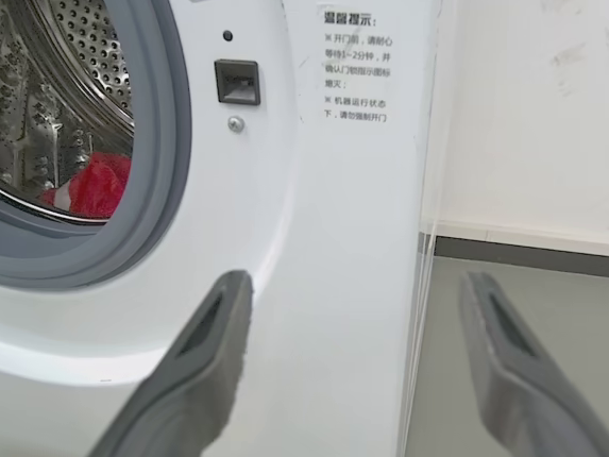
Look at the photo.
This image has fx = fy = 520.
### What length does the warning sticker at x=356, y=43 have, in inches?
1.9

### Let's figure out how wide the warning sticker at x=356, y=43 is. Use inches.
1.2

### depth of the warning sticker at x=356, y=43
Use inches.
8.9

